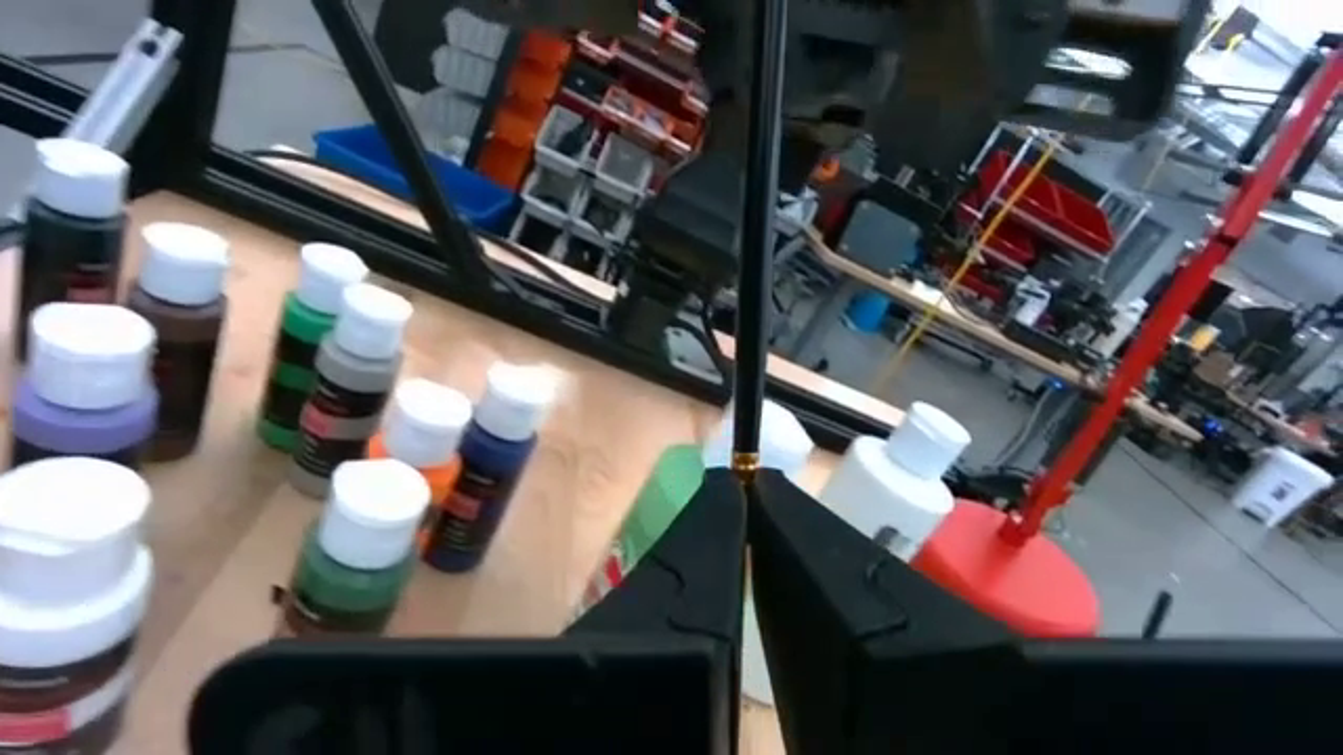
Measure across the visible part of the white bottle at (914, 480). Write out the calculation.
Physical span: about 4.9 cm
Edge pixels: (854, 440), (952, 505)
Span in pixels = sqrt((952 - 854)^2 + (505 - 440)^2) = 118 px
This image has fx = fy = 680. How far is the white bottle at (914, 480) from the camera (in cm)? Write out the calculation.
Depth = focal length * physical span / span in pixels = 680 * 4.9 / 118 = 28.2 cm
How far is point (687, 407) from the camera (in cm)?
56.5
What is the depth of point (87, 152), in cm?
27.6
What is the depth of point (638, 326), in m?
0.56
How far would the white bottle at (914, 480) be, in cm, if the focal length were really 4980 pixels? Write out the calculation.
Depth = focal length * physical span / span in pixels = 4980 * 4.9 / 118 = 206.8 cm
